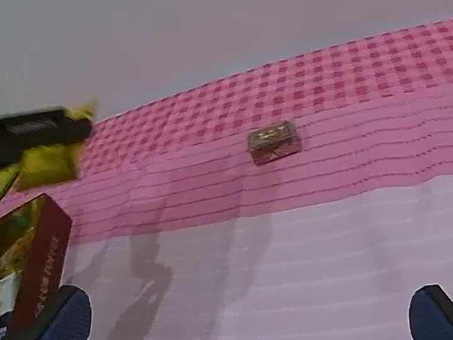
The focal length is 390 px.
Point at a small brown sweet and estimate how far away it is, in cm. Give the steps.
Location: (270, 143)
Opposite edges: (249, 150), (296, 134)
Apparent size = √((296 − 249)² + (150 − 134)²) = 50 px
Real size ≈ 5.0 cm
Distance = focal length × real size ÷ apparent size = 390 × 5.0 ÷ 50 = 39.0 cm
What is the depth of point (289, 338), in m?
0.25
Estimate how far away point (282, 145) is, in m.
0.38
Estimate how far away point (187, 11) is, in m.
0.53
